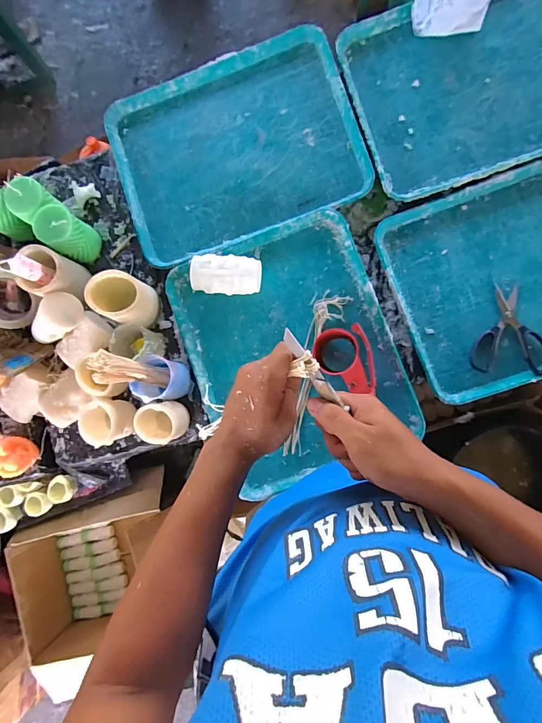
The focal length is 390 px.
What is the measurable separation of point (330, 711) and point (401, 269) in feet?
2.058

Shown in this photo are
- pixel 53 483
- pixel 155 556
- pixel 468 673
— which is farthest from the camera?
pixel 53 483

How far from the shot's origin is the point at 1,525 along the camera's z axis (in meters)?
1.157

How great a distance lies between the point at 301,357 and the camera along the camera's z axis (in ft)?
1.224

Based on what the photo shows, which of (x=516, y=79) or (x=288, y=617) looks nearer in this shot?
(x=288, y=617)

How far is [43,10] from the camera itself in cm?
162.1

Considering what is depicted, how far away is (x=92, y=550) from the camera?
134.7 centimetres

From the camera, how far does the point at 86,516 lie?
3.904ft

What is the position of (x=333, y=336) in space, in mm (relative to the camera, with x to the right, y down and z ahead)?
(106, -42, 669)

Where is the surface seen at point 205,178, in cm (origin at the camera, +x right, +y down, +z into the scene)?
(-12.4, -34.4, 73.4)

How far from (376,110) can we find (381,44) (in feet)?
0.437

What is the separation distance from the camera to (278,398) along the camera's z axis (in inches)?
15.13

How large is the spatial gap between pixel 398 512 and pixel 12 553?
1.298 meters

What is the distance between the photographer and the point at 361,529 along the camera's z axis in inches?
13.38

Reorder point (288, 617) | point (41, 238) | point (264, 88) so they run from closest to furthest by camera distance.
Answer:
point (288, 617) → point (41, 238) → point (264, 88)

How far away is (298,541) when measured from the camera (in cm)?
35.6

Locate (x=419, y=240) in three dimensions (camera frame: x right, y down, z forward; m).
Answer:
(0.263, -0.214, 0.691)

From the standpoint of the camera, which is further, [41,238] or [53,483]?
[53,483]

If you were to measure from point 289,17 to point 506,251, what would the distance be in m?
1.405

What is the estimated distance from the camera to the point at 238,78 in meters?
0.749

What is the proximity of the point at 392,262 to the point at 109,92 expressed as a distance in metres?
1.542

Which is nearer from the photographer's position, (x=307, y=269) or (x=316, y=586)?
(x=316, y=586)

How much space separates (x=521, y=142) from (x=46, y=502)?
4.751 ft
